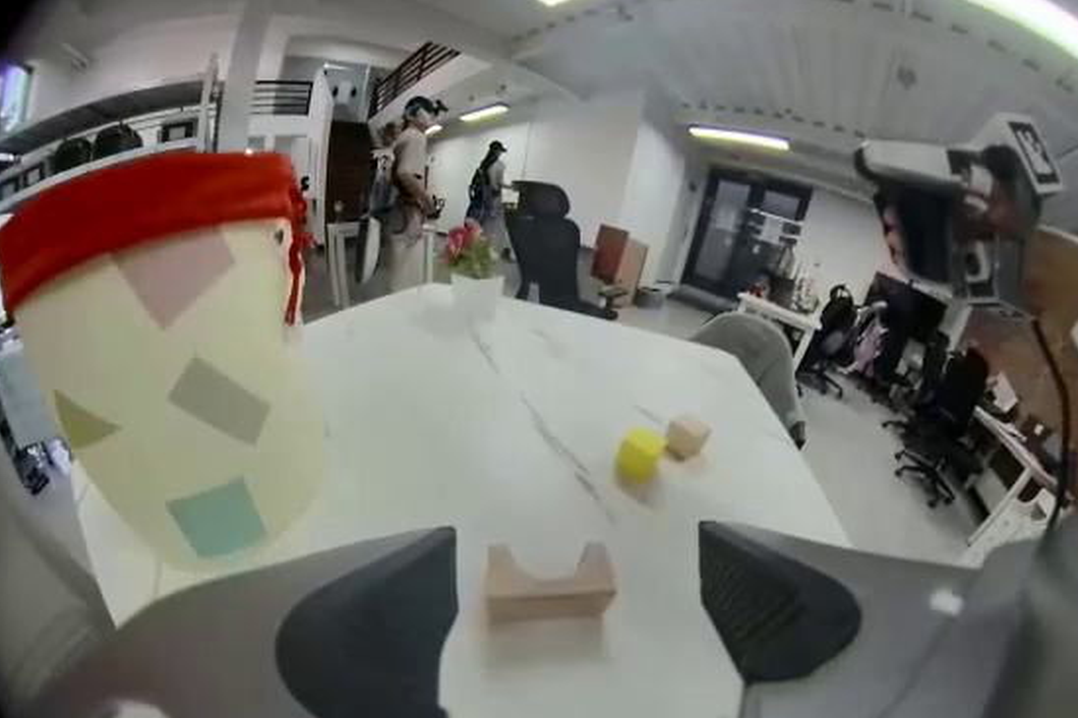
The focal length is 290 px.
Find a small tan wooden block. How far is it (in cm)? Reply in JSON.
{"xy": [516, 595], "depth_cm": 11.7}
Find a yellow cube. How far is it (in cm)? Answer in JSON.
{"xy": [642, 447], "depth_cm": 22.8}
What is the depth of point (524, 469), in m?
0.225
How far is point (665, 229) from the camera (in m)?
4.289
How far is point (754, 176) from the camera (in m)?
4.058
